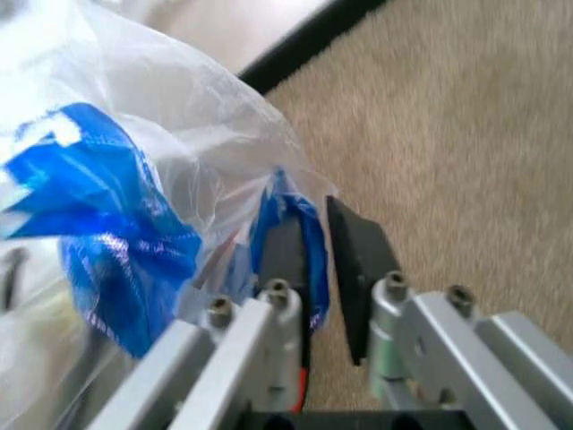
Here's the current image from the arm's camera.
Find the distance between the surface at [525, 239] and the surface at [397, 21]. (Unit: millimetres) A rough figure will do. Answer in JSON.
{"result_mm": 272}

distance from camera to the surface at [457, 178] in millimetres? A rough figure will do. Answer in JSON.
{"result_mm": 314}

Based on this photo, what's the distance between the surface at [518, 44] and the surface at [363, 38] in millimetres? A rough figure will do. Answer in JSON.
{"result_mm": 189}

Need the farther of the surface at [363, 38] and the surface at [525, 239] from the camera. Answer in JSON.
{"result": "surface at [363, 38]"}

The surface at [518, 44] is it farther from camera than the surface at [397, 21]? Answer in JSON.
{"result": false}

